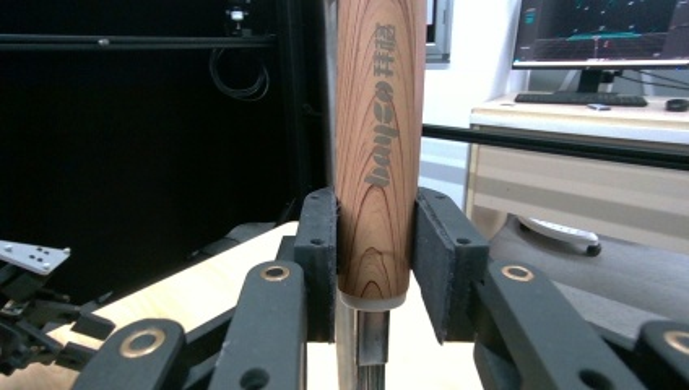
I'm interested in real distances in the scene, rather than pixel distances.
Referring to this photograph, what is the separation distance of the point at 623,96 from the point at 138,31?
1.79 metres

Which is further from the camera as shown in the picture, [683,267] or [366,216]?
[683,267]

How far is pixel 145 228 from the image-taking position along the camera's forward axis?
56.76 inches

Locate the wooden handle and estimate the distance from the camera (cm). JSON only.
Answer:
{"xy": [379, 122], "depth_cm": 9.4}

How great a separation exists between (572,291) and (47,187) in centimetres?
197.4

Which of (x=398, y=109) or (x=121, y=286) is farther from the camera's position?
(x=121, y=286)

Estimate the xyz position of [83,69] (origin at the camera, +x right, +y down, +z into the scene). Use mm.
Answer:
(-851, -411, 1146)

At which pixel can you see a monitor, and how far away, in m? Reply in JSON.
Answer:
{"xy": [600, 31], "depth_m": 1.361}

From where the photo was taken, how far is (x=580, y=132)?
1126 mm

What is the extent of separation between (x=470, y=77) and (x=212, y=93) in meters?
1.06

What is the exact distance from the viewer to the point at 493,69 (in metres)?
1.50

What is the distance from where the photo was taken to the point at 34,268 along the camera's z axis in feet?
1.12

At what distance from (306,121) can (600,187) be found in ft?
3.83

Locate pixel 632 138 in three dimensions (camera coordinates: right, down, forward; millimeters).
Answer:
(862, -166, 1044)

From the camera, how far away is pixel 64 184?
1.19 metres

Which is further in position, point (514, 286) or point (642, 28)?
point (642, 28)

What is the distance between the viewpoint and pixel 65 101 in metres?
1.14

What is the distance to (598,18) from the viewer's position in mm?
1353

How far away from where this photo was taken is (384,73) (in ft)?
0.30
